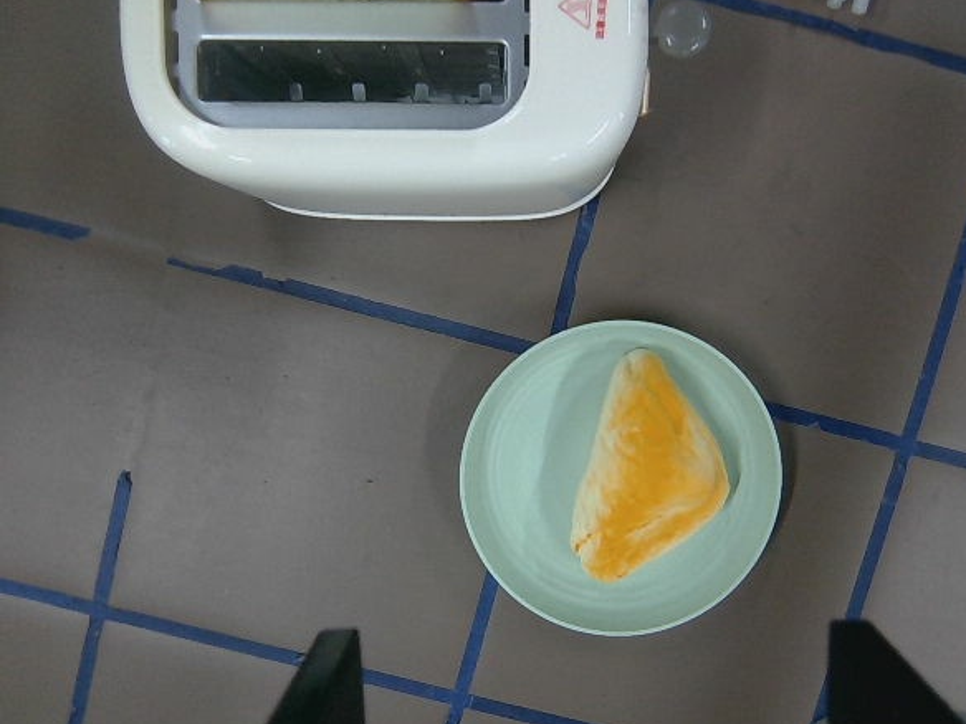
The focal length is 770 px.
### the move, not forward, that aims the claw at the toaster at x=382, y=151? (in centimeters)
left 7.5 / up 12.8

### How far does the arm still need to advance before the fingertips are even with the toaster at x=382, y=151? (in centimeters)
17.5

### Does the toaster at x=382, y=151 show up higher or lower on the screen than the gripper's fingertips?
higher

